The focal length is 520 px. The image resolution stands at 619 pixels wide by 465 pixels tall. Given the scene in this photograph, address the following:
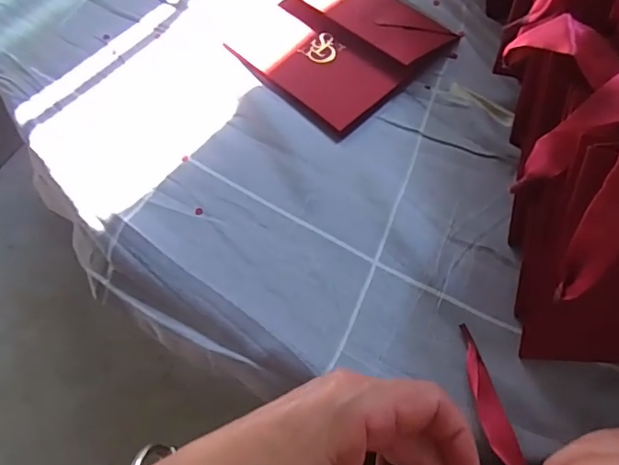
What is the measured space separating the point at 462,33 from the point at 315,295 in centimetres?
25.4

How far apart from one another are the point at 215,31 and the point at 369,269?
0.830 ft

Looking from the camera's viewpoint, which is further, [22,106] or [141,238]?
[22,106]

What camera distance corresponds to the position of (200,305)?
0.324 meters

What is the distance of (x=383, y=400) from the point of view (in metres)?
0.215

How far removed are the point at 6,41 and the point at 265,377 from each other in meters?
0.367

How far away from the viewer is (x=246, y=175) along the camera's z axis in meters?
0.370

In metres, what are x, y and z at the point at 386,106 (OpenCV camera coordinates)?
(0.059, -0.096, 0.387)

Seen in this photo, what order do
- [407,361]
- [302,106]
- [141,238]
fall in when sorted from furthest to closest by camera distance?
[302,106]
[141,238]
[407,361]

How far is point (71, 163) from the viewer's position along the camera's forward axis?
0.398 meters

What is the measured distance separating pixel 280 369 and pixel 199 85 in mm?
245

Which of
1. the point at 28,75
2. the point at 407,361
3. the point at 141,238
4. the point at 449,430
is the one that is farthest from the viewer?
the point at 28,75

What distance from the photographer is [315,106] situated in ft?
1.272

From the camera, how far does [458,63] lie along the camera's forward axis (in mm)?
402

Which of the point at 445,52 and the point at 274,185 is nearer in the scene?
the point at 274,185

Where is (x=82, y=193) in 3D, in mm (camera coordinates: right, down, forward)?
(-157, -27, 381)

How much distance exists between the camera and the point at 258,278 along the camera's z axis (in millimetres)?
330

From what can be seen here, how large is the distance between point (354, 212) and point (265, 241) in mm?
62

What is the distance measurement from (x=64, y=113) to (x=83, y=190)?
0.076m

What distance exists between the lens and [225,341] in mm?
316

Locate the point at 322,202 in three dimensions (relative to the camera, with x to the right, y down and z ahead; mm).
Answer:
(9, -21, 354)

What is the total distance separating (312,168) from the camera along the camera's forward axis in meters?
0.367

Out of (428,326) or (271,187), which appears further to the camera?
(271,187)
